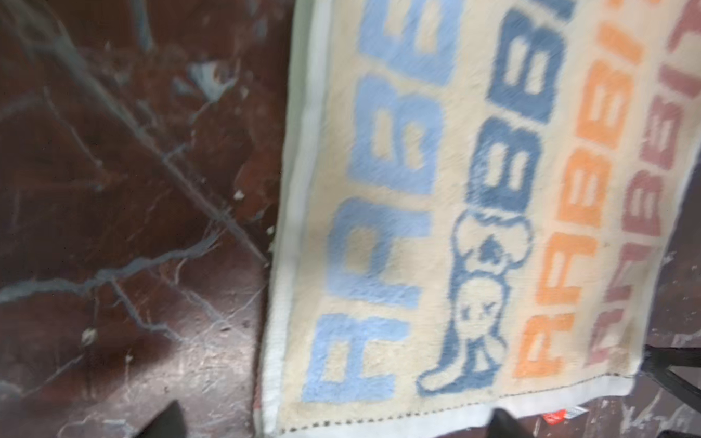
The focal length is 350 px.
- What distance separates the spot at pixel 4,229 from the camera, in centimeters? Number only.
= 8.5
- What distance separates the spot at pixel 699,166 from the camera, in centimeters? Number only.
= 26.4
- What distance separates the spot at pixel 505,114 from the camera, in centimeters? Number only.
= 15.3
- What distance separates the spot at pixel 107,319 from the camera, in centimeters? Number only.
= 10.0
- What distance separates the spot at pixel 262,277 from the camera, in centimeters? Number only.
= 12.2
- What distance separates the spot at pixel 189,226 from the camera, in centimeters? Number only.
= 10.7
